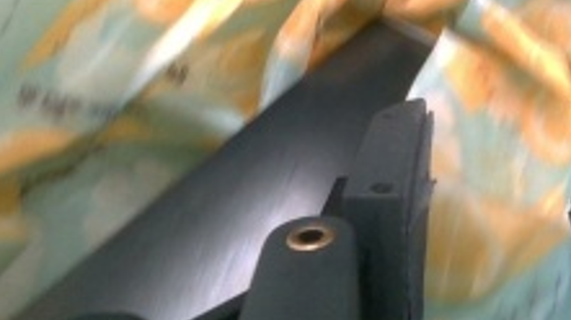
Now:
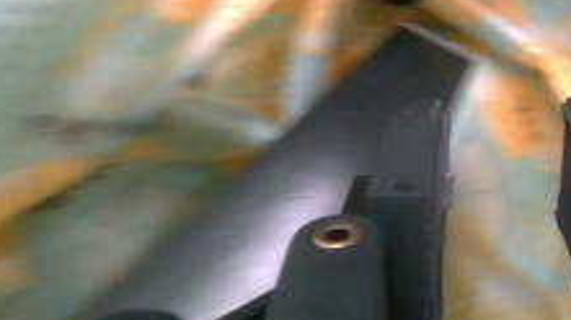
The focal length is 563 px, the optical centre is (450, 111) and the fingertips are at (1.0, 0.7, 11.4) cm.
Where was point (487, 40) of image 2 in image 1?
[468, 37]
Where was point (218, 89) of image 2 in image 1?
[194, 80]
